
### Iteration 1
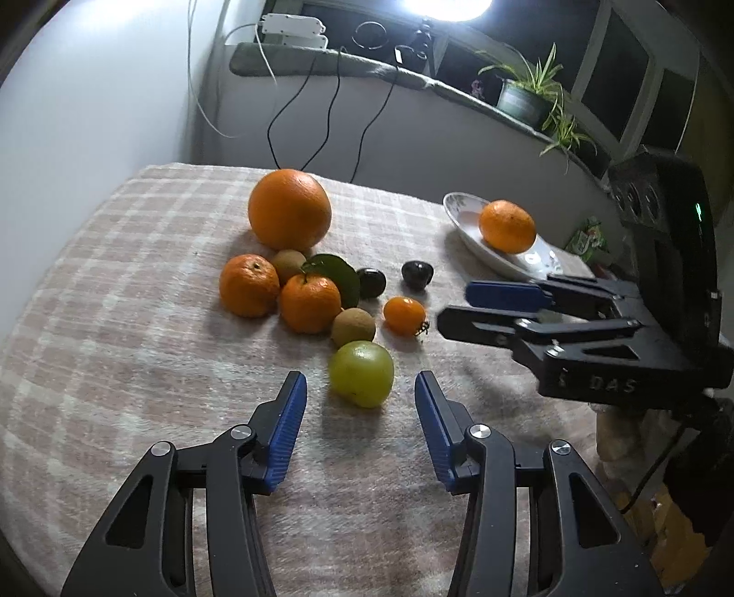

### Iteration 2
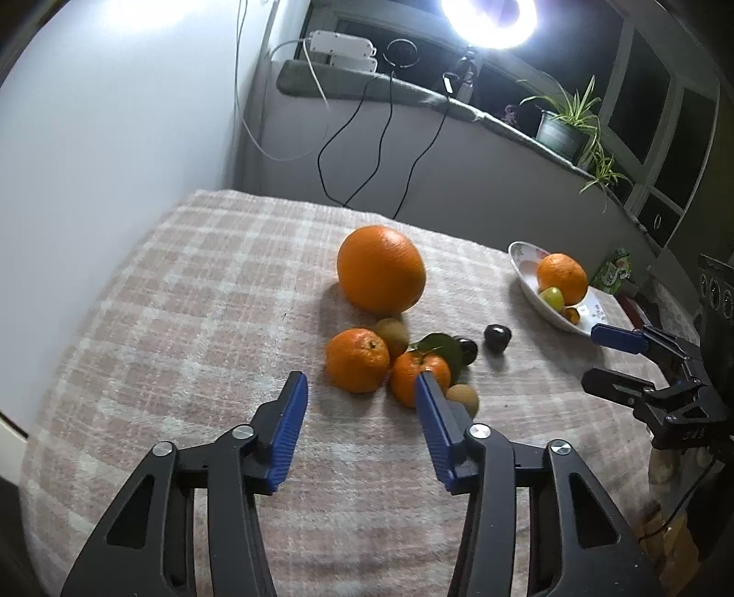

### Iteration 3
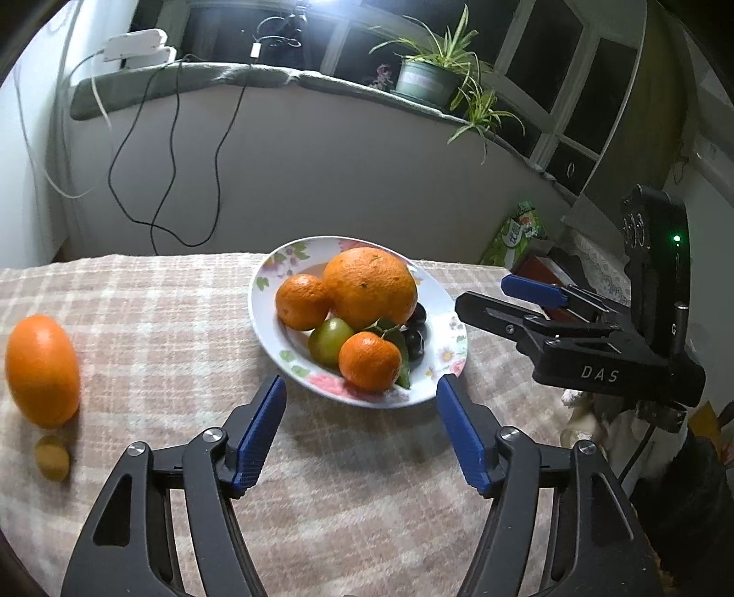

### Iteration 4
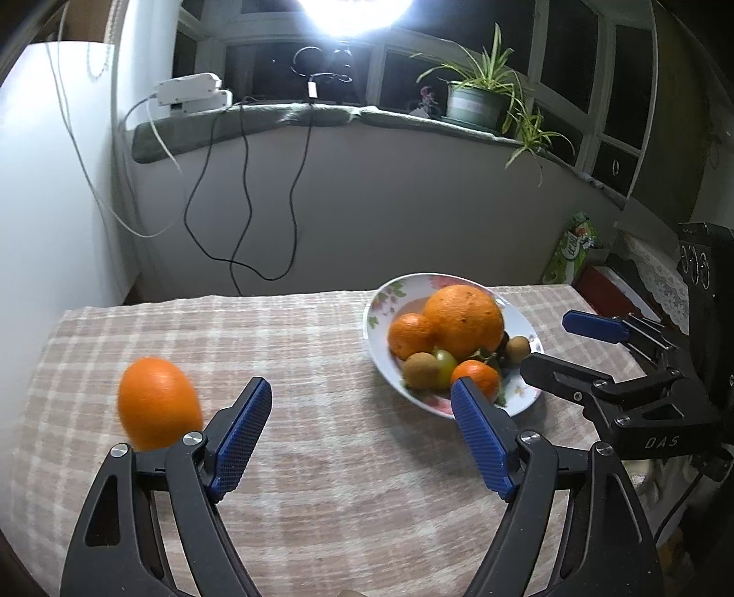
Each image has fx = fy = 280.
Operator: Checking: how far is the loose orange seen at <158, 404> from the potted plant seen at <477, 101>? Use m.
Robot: 0.738 m.
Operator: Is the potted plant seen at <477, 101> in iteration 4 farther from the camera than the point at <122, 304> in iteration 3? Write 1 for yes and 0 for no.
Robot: 1
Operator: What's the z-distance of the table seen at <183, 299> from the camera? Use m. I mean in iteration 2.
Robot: 0.182 m.
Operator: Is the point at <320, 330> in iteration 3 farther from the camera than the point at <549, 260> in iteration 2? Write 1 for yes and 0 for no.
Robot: 0
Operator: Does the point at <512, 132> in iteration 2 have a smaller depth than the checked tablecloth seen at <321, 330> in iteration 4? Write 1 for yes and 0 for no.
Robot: 0
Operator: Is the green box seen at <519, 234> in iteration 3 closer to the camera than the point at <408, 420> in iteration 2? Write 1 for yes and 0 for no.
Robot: 0
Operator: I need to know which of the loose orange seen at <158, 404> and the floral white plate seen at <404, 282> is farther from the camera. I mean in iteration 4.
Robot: The floral white plate.
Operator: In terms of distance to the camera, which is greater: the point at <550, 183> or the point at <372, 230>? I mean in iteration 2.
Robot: The point at <550, 183>.
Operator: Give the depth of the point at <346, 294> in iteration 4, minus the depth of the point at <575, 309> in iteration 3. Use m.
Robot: 0.143 m.
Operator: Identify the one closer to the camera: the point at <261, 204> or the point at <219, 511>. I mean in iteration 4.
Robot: The point at <219, 511>.
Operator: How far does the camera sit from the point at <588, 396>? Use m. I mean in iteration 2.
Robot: 0.213 m.
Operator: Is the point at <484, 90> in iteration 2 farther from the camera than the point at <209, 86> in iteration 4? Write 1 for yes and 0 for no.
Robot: 1
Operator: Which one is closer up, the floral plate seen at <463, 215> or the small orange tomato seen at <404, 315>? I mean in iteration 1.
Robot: The small orange tomato.
